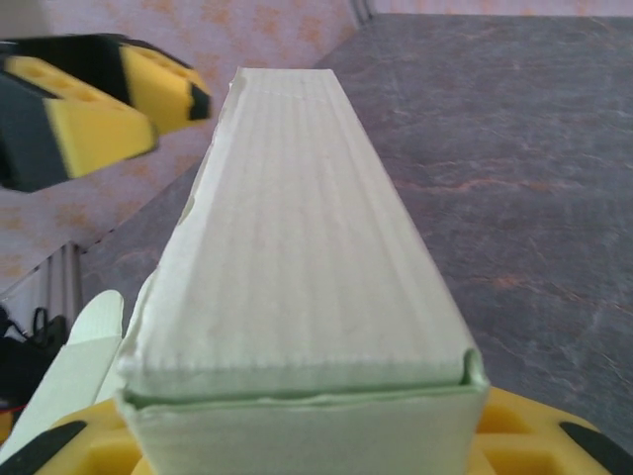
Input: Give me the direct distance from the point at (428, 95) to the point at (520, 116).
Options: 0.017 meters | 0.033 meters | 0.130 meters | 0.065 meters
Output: 0.130 meters
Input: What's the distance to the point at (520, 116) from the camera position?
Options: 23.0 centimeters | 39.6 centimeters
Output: 39.6 centimeters
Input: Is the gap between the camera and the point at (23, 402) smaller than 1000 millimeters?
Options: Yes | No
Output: Yes
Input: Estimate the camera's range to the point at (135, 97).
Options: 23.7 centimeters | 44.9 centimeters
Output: 23.7 centimeters
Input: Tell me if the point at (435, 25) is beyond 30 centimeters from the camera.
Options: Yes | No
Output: Yes
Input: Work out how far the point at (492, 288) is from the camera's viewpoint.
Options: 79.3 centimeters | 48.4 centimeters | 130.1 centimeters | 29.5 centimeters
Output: 29.5 centimeters
